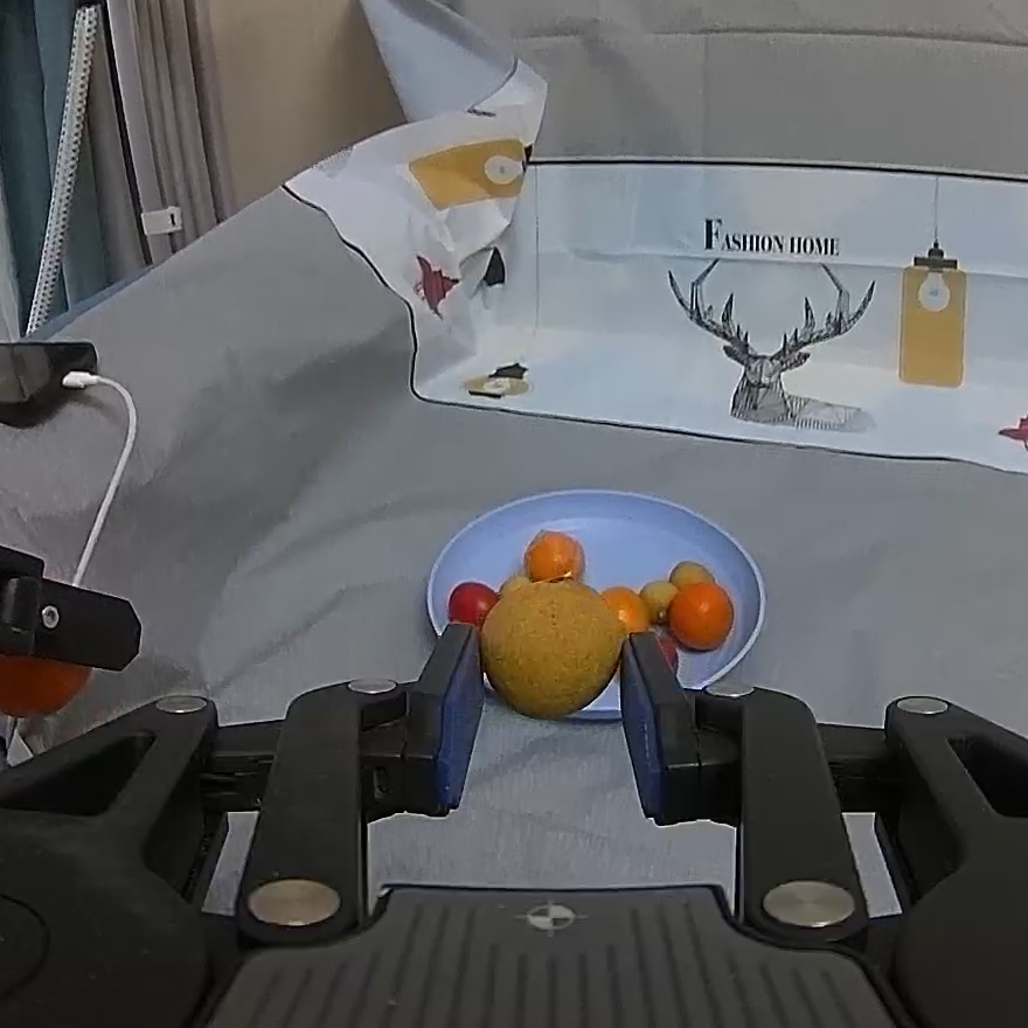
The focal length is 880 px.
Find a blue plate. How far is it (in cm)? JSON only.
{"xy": [470, 564], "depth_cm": 54.2}
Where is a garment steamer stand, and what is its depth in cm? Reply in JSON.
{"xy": [91, 1], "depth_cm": 74.2}
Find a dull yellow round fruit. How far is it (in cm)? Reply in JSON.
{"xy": [549, 652], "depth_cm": 12.9}
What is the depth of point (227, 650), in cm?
48.3
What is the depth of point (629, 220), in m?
0.811
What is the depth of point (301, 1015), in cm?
4.5
